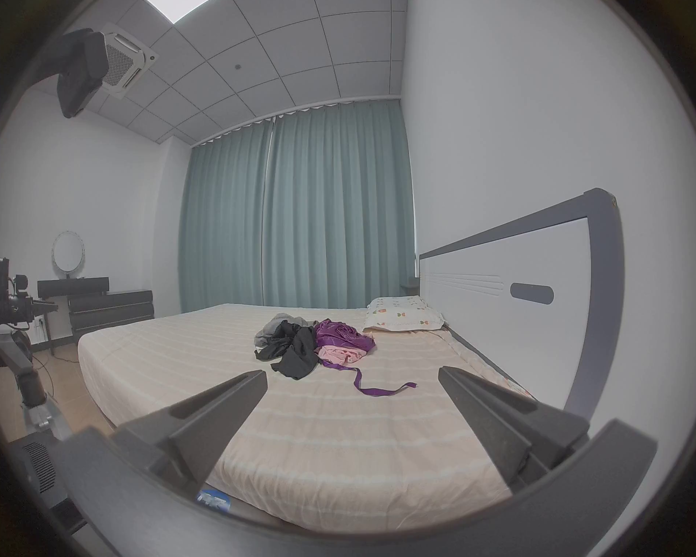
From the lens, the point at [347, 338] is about 0.7 meters away.
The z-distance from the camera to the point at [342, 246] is 2.0 meters.
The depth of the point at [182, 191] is 2.2 meters.
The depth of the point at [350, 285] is 2.0 meters.
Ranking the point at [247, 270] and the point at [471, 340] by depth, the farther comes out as the point at [247, 270].
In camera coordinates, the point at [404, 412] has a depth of 0.4 meters.
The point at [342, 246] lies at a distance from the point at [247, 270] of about 1.2 meters.
